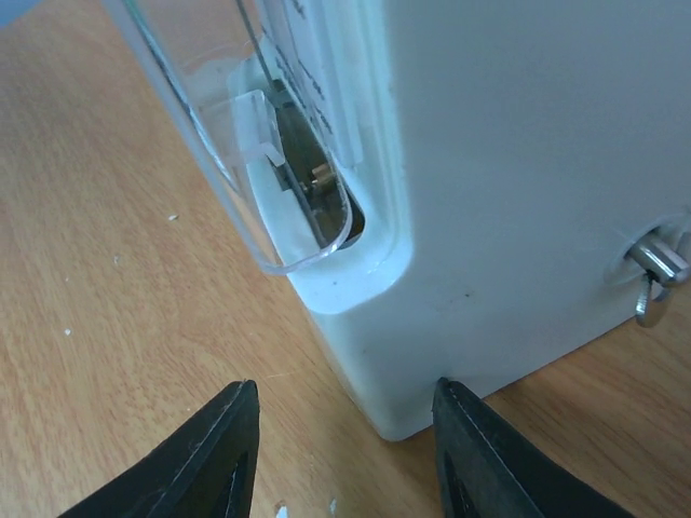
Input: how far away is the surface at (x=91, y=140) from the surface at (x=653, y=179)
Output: approx 26.3 cm
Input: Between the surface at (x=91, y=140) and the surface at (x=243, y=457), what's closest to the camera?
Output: That would be the surface at (x=243, y=457).
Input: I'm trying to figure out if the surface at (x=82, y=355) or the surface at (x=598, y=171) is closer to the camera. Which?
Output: The surface at (x=598, y=171) is the nearer one.
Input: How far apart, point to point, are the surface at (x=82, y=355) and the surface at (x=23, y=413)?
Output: Looks like 2.8 cm.
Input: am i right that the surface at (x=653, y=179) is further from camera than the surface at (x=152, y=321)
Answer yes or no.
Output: no
